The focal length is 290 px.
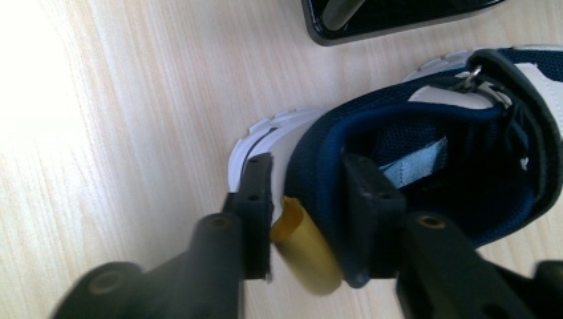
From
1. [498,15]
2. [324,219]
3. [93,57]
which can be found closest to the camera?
[324,219]

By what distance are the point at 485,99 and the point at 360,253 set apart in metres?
0.080

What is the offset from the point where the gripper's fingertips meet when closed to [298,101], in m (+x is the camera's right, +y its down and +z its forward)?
(0.002, -0.044, 0.074)

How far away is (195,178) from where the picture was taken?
184mm

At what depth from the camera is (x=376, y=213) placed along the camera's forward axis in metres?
0.071

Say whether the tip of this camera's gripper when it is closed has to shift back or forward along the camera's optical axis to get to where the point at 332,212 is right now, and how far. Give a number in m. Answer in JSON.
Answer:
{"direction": "back", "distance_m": 0.025}

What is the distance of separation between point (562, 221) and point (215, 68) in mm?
268

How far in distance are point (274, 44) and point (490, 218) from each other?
14.6cm

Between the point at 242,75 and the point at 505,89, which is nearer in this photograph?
the point at 505,89

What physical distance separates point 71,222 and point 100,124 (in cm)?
6.4

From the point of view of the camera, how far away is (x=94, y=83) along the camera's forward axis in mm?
174

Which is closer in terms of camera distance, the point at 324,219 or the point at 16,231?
the point at 324,219

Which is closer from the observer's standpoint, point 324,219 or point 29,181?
point 324,219

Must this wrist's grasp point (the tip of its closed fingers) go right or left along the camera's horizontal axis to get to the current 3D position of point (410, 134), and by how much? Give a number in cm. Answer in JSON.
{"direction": "right", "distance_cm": 4.8}

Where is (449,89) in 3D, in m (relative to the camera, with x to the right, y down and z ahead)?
(0.057, -0.024, 0.098)

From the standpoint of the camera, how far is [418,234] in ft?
0.211

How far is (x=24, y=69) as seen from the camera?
0.169 meters

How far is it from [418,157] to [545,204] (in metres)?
0.047

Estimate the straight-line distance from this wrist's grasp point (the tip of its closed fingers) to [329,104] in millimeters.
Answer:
90

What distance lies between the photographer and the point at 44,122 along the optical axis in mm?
172

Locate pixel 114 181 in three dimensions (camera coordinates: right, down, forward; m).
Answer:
(-0.104, 0.014, 0.180)

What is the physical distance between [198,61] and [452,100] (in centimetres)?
14.2

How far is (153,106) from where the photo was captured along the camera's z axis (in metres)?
0.178

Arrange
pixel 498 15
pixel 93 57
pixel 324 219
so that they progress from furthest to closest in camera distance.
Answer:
1. pixel 498 15
2. pixel 93 57
3. pixel 324 219

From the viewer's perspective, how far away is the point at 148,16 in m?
0.174

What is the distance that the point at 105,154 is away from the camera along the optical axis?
0.178 metres

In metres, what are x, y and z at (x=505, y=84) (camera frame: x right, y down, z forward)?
(0.075, -0.025, 0.096)
